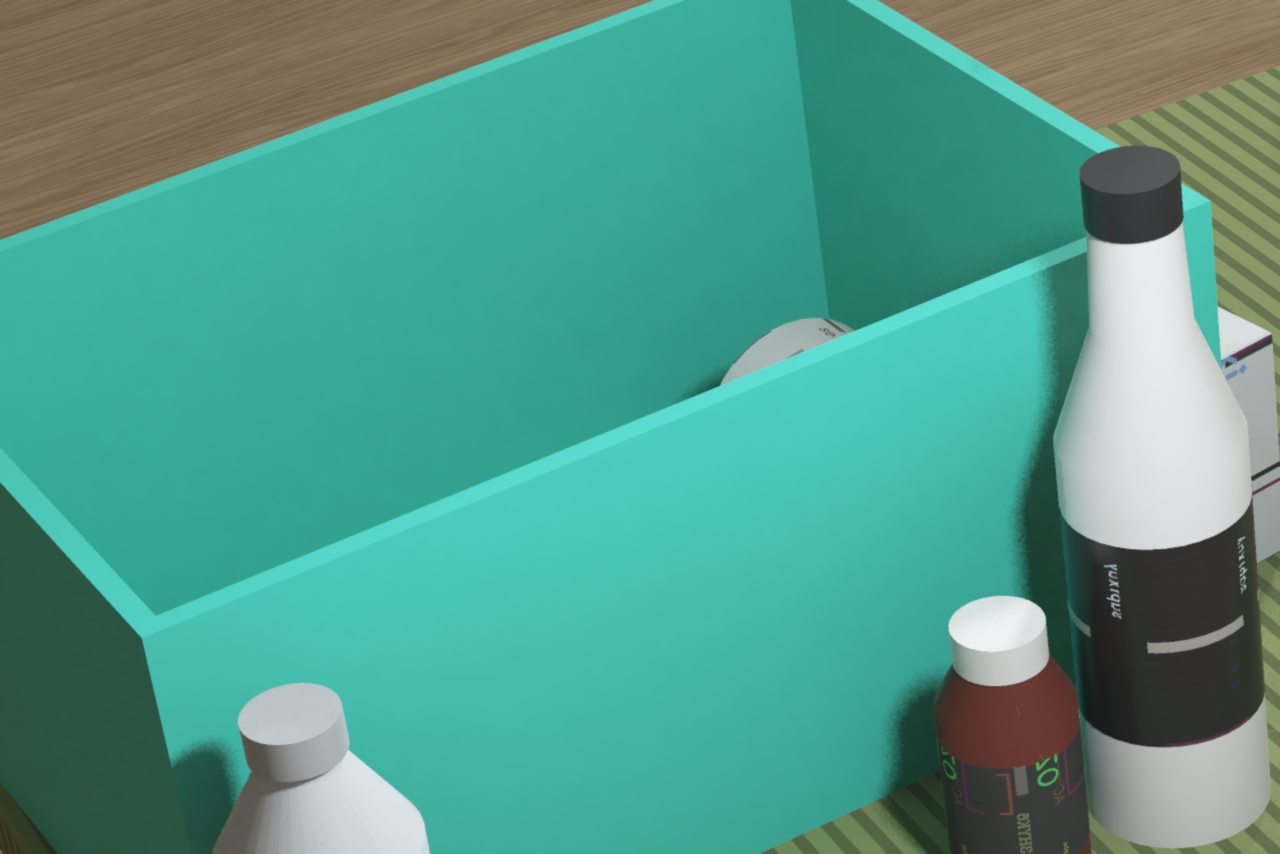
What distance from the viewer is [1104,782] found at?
1356 mm

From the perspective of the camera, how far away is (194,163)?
3745 mm

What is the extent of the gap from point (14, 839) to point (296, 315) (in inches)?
8.37

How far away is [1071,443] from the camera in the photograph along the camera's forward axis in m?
1.296

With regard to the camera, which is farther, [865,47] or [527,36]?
[527,36]

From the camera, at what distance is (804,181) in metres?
1.600

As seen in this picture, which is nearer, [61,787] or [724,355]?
[61,787]

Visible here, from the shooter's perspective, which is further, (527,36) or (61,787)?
(527,36)

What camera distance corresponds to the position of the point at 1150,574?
1.299m

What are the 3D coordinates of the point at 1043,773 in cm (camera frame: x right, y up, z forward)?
(12.5, -10.7, 131.0)

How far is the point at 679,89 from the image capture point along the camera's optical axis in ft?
5.099

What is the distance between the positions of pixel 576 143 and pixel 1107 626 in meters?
0.325

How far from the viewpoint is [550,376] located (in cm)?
157.8

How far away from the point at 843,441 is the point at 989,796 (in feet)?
0.392

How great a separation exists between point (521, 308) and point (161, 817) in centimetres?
33.6

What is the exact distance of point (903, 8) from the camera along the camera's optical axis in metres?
3.825

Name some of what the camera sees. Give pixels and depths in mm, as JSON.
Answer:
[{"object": "bottle", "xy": [1158, 532], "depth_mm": 1291}]

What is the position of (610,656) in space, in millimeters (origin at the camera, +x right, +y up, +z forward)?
(-9, -71, 1315)
